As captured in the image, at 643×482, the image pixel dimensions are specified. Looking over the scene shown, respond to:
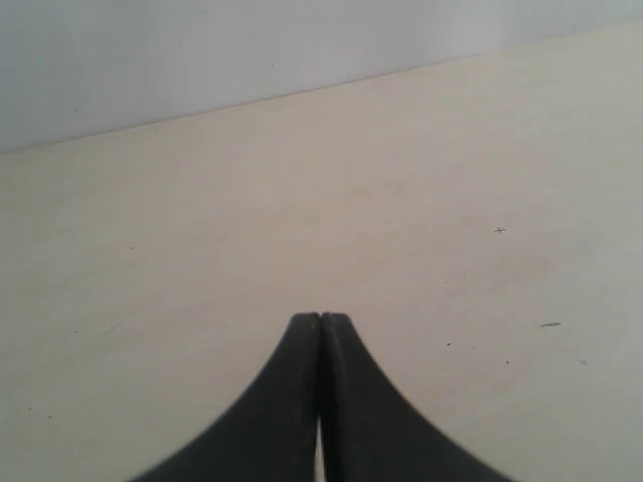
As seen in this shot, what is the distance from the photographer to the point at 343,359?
3.63 inches

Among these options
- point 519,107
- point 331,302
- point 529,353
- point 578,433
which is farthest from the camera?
point 519,107

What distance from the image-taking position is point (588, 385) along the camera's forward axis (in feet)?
0.986

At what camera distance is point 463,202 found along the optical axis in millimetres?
462

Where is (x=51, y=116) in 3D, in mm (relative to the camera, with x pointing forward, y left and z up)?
(611, 328, 124)

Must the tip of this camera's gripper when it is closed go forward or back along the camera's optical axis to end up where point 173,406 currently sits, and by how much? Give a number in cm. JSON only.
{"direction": "forward", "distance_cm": 18.9}

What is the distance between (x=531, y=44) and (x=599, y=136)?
32.3 centimetres

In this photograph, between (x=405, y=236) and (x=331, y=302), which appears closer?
(x=331, y=302)

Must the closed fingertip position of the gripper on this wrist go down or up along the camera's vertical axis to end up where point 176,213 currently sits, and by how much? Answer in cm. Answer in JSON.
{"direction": "up", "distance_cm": 3.7}

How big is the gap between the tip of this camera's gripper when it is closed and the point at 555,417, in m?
0.228

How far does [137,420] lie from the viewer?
0.303 m

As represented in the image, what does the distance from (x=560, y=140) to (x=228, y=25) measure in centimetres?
41.8

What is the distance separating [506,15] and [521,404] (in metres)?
0.659

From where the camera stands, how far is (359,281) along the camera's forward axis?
38.6cm

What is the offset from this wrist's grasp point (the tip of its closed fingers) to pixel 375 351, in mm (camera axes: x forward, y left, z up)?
(211, -35, -57)

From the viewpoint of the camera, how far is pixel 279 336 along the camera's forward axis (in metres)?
0.347

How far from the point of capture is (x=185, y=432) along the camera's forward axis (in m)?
0.294

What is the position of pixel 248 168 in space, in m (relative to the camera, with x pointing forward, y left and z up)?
(0.543, 0.078, 0.055)

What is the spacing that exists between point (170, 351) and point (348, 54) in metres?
0.512

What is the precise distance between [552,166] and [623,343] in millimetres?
227

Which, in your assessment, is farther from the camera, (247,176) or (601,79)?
(601,79)

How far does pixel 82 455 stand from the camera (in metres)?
0.287

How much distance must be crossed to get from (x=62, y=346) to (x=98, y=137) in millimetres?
354

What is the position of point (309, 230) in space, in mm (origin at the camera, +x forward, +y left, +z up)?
(443, 9, -11)

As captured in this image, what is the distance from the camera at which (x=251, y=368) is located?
0.327 metres

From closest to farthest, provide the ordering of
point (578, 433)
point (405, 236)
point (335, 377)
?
point (335, 377)
point (578, 433)
point (405, 236)

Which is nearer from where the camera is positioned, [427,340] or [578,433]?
[578,433]
